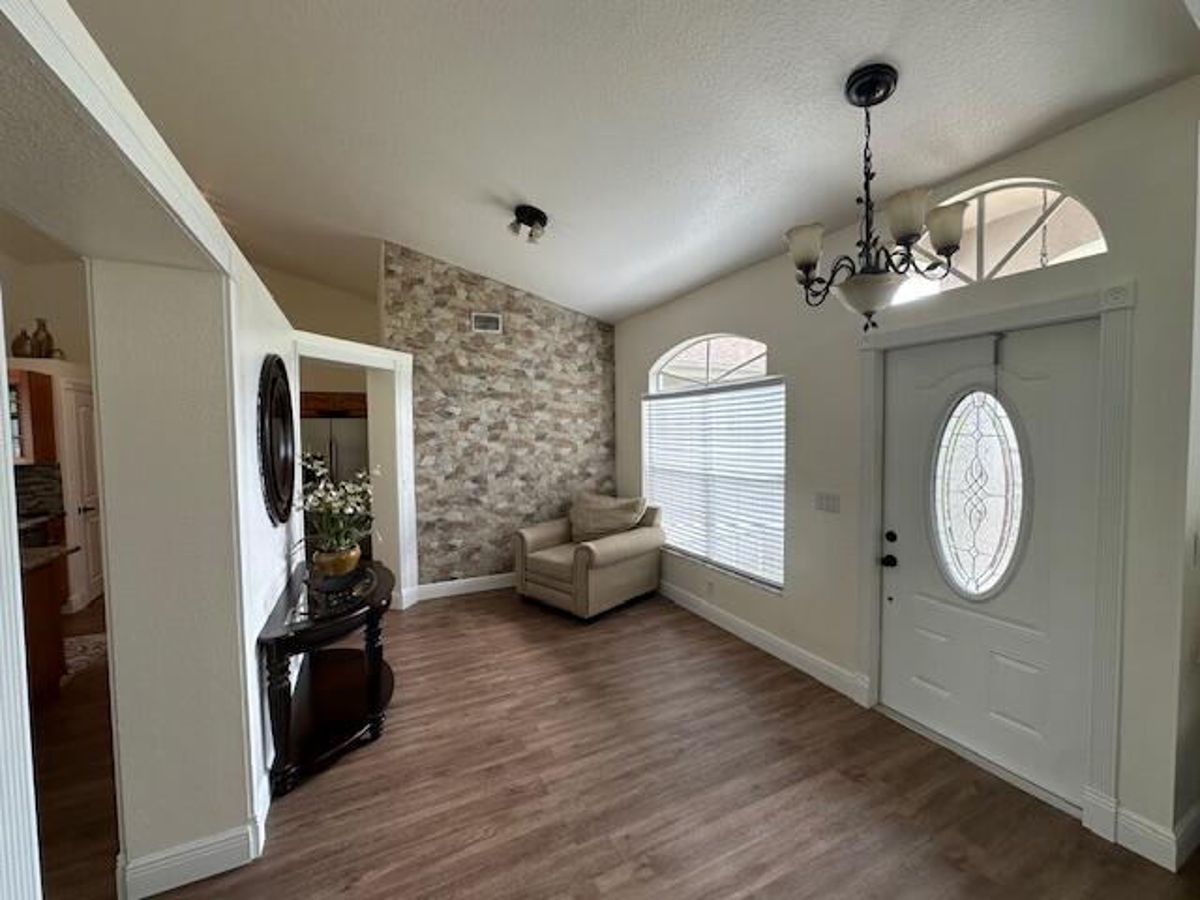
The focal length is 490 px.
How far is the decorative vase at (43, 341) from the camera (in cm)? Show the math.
Edges: (38, 317), (46, 358)
Physical size ≈ 36.9 cm
Size in pixels = √((46 - 38)² + (358 - 317)²) = 42 px
Depth = focal length · physical size / size in pixels = 490 · 36.9 / 42 = 430.5 cm
